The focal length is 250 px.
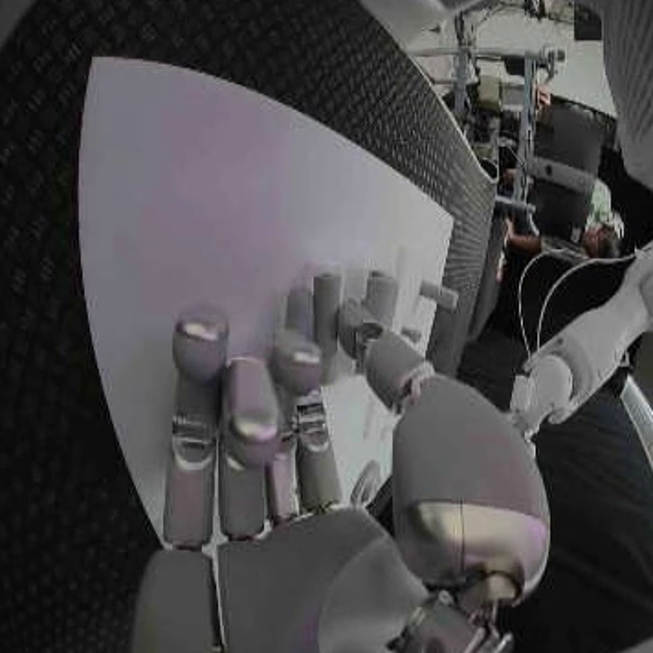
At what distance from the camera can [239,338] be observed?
12.2 centimetres

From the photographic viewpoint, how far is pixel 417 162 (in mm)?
216

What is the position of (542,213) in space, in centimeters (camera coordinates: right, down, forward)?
(106.9, -50.2, 92.4)

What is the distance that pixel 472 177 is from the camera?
0.368 meters

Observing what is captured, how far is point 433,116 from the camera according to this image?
8.73 inches

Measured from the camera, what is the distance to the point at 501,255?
1370mm

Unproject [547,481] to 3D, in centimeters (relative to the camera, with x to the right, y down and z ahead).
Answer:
(121.8, 64.3, 89.7)

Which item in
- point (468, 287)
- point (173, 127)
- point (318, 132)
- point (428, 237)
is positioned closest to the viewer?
point (173, 127)

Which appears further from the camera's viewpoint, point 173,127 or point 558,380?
point 558,380

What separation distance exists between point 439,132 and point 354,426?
28.4 cm

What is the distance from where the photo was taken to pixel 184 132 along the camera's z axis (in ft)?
0.264

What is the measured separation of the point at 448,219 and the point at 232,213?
1.007ft

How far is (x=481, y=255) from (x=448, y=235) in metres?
0.351

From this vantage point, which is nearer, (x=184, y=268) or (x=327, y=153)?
(x=184, y=268)

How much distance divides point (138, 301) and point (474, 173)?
1.633ft

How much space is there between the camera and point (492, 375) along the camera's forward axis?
159.2 cm

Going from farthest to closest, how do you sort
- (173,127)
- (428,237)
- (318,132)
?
(428,237) → (318,132) → (173,127)

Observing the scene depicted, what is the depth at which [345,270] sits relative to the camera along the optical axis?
0.566 feet

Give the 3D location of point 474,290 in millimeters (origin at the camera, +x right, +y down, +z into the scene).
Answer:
(397, -88, 597)

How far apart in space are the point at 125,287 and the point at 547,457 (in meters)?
1.805

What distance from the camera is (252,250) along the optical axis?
11.7 cm

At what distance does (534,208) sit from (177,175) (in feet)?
4.499

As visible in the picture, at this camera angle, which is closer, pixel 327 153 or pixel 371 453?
pixel 327 153
